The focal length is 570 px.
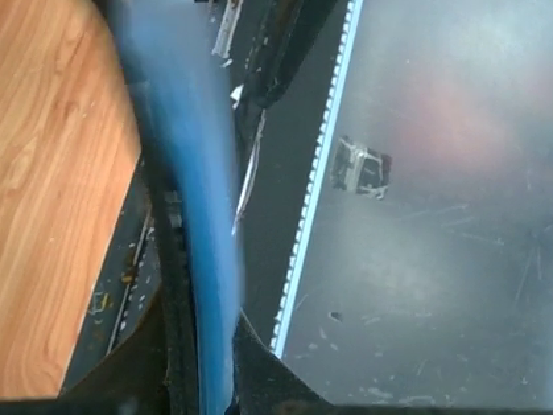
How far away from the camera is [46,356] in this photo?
360mm

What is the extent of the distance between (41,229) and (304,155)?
0.719ft

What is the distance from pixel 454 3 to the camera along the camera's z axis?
1.951ft

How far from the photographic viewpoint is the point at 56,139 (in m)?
0.385

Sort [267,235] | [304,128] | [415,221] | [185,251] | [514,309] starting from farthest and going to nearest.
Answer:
[514,309] → [415,221] → [304,128] → [267,235] → [185,251]

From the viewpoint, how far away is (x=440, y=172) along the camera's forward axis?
21.72 inches

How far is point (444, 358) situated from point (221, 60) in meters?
0.323

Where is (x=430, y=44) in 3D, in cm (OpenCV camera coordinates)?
(14.5, -15.5, 57.0)

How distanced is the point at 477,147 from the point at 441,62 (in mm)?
88

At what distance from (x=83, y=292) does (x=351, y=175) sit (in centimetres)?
24.7

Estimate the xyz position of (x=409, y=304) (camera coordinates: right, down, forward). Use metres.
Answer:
(0.115, 0.085, 0.512)

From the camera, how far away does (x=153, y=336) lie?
4.25 inches

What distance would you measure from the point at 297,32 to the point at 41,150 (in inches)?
12.52

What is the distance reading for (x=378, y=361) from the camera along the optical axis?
48.6 centimetres

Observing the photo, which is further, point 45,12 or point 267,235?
point 267,235

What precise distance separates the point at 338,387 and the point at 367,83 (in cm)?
26.4

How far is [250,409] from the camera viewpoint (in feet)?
0.246

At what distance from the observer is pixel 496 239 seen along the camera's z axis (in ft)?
1.883

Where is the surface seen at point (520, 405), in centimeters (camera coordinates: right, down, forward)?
(22.8, 18.6, 55.6)

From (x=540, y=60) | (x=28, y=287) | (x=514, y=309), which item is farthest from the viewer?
(x=540, y=60)

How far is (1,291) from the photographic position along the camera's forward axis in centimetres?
35.2

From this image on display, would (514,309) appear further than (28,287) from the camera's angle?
Yes

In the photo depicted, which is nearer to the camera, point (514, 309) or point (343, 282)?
point (343, 282)
